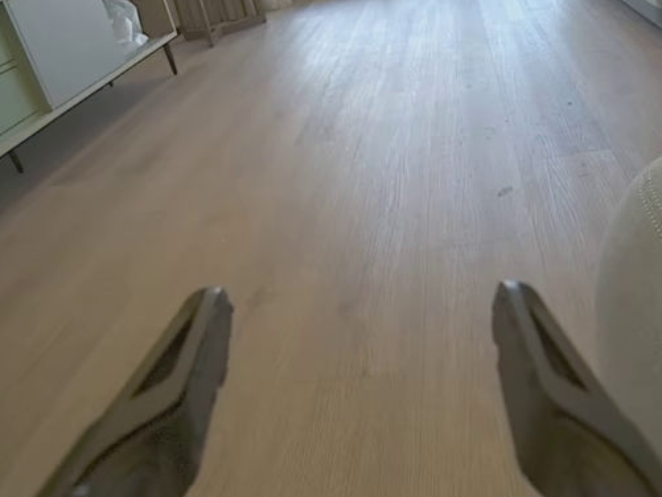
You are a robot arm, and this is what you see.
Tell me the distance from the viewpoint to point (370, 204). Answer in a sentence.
The z-distance from the camera to point (370, 204) is 1298 mm.

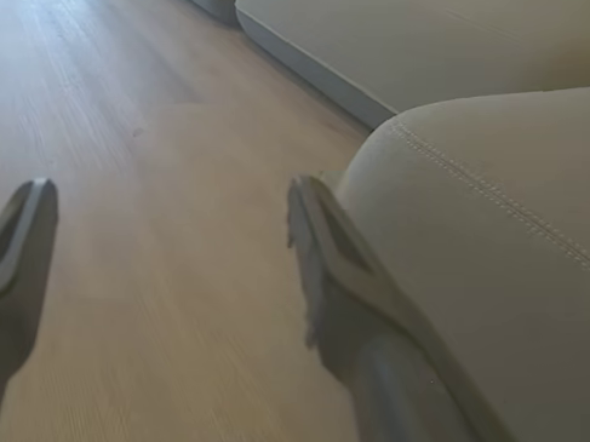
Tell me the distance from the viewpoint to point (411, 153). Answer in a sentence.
The z-distance from the camera to point (411, 153) is 636 mm.

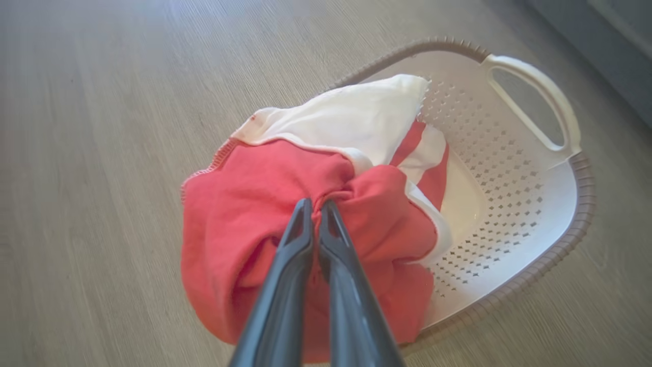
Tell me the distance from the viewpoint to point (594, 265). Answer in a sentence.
The z-distance from the camera to point (594, 265) is 316 mm.

